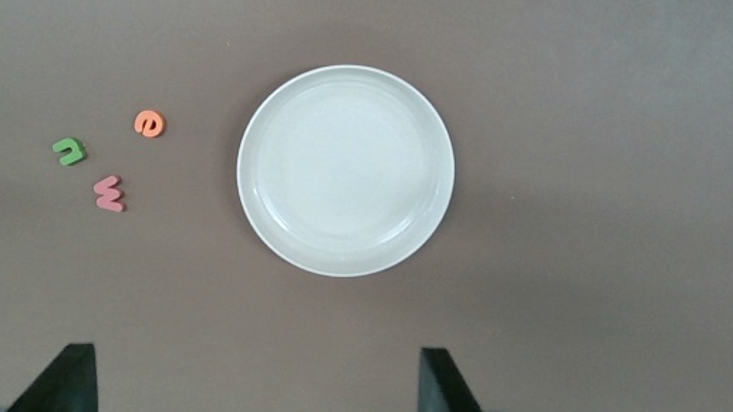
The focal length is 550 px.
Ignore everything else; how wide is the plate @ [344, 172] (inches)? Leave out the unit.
7.8

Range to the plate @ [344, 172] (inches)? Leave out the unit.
20.6

